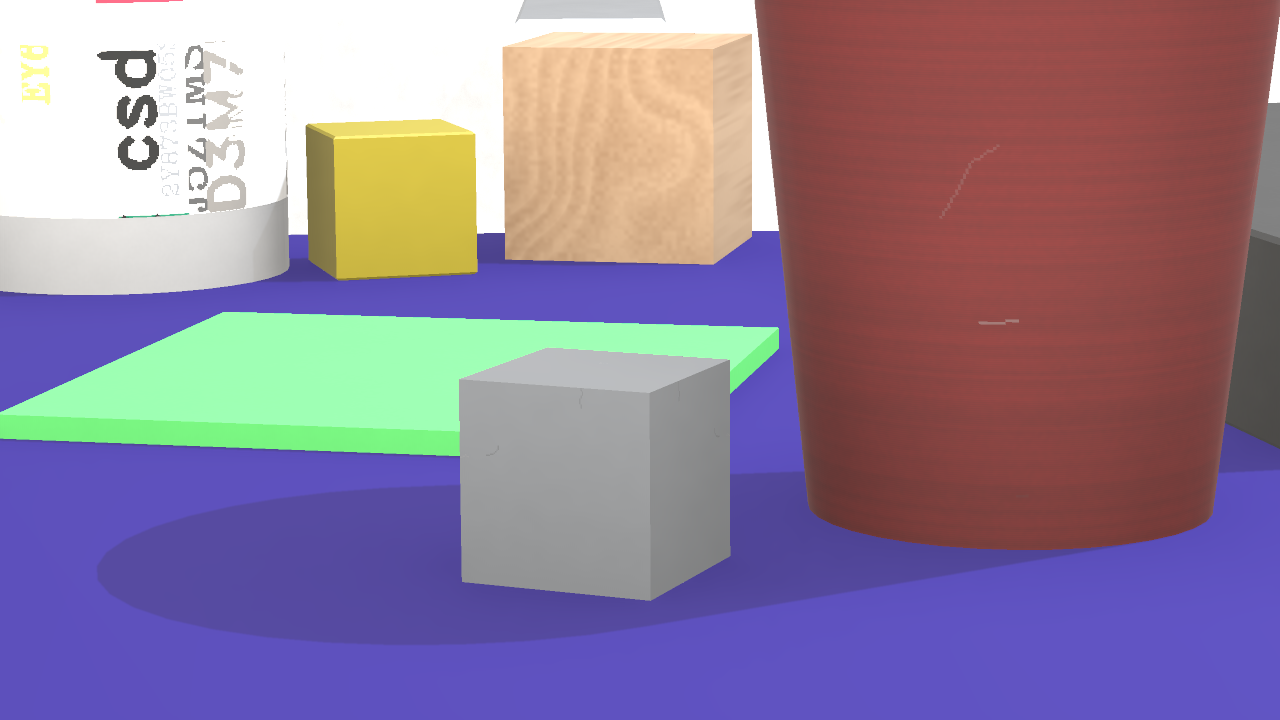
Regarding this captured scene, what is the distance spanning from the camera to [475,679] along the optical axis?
0.356m

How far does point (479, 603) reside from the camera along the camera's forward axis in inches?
15.35

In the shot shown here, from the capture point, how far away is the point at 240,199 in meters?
0.647

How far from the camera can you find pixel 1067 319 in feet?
1.337

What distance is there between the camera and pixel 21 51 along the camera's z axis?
24.83 inches

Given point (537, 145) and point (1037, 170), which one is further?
point (537, 145)

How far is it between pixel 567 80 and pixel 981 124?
0.278 m

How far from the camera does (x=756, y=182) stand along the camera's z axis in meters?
3.301

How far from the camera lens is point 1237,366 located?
1.611 feet

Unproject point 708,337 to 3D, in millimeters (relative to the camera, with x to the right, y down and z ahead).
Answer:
(12, -4, 559)

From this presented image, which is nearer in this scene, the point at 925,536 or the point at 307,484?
the point at 925,536

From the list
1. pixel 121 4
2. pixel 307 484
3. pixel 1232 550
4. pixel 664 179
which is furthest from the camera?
pixel 664 179

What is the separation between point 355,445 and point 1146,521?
0.405ft

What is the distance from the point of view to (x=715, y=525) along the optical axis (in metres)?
0.408

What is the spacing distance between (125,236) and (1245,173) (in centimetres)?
28.0

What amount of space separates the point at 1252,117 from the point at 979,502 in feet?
0.198

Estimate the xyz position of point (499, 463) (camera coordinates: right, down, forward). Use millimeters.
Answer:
(-17, 13, 396)
